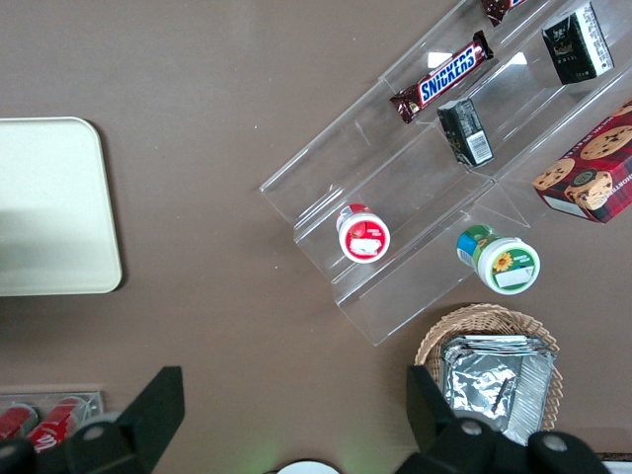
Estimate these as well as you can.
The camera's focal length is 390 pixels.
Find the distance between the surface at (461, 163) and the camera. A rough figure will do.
20 in.
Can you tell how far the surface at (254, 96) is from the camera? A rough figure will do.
21 in.
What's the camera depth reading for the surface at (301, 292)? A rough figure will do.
24 in.
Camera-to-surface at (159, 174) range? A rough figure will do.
22 in.
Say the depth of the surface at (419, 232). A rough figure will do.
22 in.
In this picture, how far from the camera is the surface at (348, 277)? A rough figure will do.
22 in.
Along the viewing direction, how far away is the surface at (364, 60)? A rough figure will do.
20 in.
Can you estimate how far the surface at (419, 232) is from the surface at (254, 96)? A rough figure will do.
12 in.
